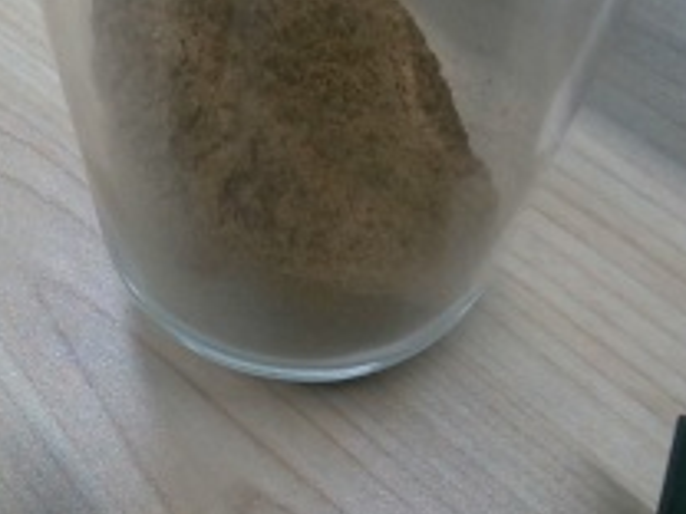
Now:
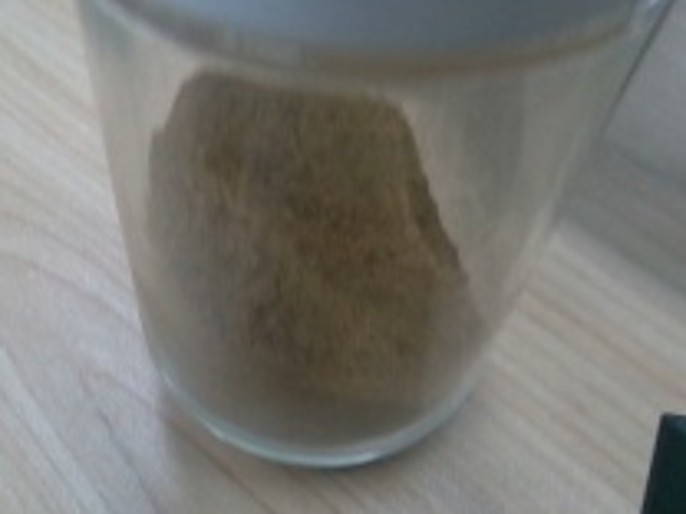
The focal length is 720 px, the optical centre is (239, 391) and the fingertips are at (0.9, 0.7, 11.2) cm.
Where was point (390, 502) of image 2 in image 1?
[388, 423]
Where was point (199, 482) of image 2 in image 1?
[169, 403]
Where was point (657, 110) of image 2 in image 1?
out of view
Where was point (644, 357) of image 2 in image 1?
[678, 261]
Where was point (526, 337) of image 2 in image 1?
[543, 239]
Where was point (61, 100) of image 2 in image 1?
out of view
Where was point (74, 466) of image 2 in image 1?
[26, 387]
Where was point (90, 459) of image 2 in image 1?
[45, 379]
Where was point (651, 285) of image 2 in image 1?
out of view
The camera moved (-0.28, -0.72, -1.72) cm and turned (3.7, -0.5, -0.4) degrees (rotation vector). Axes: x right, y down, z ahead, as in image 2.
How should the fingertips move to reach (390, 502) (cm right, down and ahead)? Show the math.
Match in image 1: (388, 423)
Lens distortion: small
Corrected for the turn = (388, 423) rotated by (-3.7, 0.5, 0.4) degrees = (395, 471)
Parallax in y = 471 - 502 = -31 px
Pixels from centre = 471 - 391 = 80 px
Depth = (focal length * move down - pixels from centre * move ahead) / parallax = (720 * (-0.72) - 80 * (-1.72)) / (-31) = (-518.4 - (-137.6)) / (-31) = -380.8 / (-31) = 12.3 cm
Right of the camera = (x - centre x) * depth / focal length = (390 - 239) * 12.3 / 720 = 2.6 cm
Down from the camera = (y - centre y) * depth / focal length = (502 - 391) * 12.3 / 720 = 1.9 cm
Offset = (right, down, depth) - fingertips = (2.6, 1.9, 12.3) - (0.9, 0.7, 11.2) = (1.7, 1.2, 1.1) cm
Would closing now pinch that exact spot? maybe
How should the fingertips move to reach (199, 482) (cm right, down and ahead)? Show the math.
Match in image 1: (169, 403)
Lens distortion: small
Corrected for the turn = (169, 403) rotated by (-3.7, 0.5, 0.4) degrees = (175, 449)
Parallax in y = 449 - 482 = -33 px
Pixels from centre = 449 - 391 = 58 px
Depth = (focal length * move down - pixels from centre * move ahead) / parallax = (720 * (-0.72) - 58 * (-1.72)) / (-33) = (-518.4 - (-99.76)) / (-33) = -418.64 / (-33) = 12.7 cm
Right of the camera = (x - centre x) * depth / focal length = (199 - 239) * 12.7 / 720 = -0.7 cm
Down from the camera = (y - centre y) * depth / focal length = (482 - 391) * 12.7 / 720 = 1.6 cm
Offset = (right, down, depth) - fingertips = (-0.7, 1.6, 12.7) - (0.9, 0.7, 11.2) = (-1.6, 0.9, 1.5) cm
Would closing now pinch that exact spot? maybe
